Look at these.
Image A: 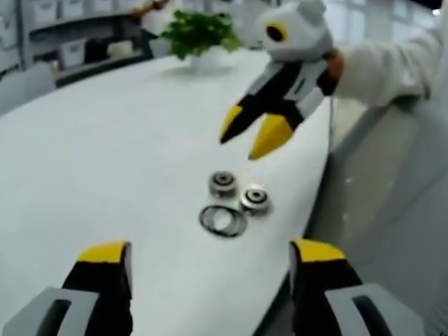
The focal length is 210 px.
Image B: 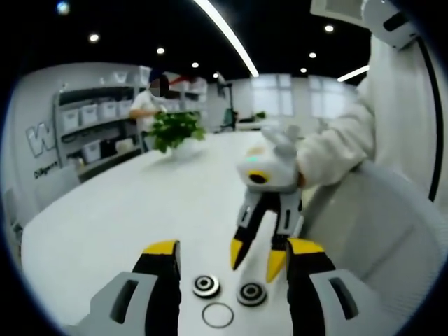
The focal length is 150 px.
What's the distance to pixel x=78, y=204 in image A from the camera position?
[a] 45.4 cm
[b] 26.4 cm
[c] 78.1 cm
b
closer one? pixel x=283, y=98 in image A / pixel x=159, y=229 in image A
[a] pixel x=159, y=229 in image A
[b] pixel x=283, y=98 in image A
b
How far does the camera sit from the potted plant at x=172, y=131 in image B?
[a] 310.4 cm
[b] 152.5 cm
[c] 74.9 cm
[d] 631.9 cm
c
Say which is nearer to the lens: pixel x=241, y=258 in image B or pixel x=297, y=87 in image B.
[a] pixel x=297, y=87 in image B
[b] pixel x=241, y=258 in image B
b
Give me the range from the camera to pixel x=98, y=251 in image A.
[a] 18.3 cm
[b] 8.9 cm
b
